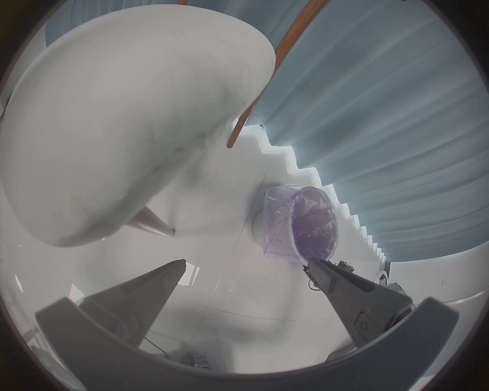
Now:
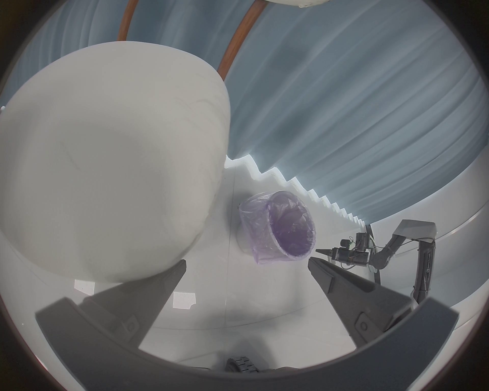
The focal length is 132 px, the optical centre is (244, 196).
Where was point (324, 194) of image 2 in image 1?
[357, 213]
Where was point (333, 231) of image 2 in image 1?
[352, 256]
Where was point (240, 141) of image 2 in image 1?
[284, 128]
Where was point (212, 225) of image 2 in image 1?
[232, 203]
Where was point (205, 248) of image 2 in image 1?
[218, 222]
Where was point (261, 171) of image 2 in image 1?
[299, 167]
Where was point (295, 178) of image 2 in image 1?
[331, 185]
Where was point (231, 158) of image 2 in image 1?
[271, 143]
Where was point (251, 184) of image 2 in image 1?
[285, 177]
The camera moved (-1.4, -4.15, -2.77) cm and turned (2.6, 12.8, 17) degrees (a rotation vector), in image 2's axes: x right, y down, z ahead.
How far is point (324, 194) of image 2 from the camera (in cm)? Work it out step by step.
In image 1: (357, 213)
Lens distortion: too large to triangulate
Depth ~ 100.9 cm
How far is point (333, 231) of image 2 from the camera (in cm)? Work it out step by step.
In image 1: (352, 256)
Lens distortion: too large to triangulate
Depth ~ 96.7 cm
